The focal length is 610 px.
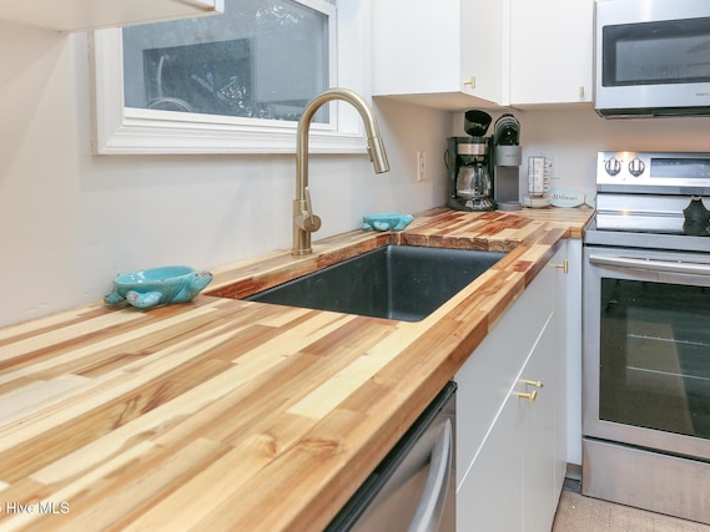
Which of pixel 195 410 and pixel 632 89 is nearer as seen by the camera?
pixel 195 410

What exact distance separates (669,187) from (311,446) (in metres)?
2.17

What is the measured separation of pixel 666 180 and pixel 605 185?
21cm

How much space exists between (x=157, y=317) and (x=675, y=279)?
1.55 metres

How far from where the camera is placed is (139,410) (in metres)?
0.59

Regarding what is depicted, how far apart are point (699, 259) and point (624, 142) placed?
2.78ft

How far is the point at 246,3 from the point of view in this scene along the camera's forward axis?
1496 millimetres

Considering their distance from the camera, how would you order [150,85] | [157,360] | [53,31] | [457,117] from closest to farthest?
[157,360] → [53,31] → [150,85] → [457,117]

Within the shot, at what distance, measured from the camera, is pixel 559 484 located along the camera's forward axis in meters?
1.97

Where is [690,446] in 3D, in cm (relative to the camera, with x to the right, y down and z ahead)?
(105, 57, 190)

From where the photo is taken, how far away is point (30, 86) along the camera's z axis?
2.86 ft

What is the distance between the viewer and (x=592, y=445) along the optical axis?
204cm

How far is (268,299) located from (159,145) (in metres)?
0.36

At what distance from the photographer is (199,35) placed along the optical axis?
1331mm

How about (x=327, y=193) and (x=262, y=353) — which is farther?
(x=327, y=193)

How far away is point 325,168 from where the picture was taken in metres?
1.69

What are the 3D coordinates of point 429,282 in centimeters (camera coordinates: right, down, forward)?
(22, 5, 175)

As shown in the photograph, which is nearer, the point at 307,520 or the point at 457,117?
the point at 307,520

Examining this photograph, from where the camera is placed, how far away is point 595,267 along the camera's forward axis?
6.31 feet

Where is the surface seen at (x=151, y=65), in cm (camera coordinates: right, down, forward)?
(-41, -40, 121)

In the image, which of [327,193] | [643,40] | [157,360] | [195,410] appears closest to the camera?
[195,410]

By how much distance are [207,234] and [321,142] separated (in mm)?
517

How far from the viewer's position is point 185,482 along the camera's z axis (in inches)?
18.0
